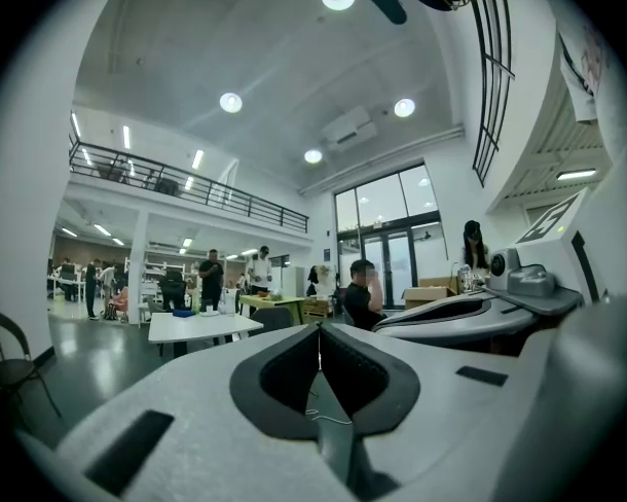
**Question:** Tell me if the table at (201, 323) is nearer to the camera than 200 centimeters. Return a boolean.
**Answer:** true

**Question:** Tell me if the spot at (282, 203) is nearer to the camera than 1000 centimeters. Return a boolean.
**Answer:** true

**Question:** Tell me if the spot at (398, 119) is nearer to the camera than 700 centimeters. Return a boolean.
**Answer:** true

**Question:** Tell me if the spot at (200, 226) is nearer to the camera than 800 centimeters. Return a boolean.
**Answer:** true

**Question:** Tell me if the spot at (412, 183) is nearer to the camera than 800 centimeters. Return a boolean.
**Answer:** true

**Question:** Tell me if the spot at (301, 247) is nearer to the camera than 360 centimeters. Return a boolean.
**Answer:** false

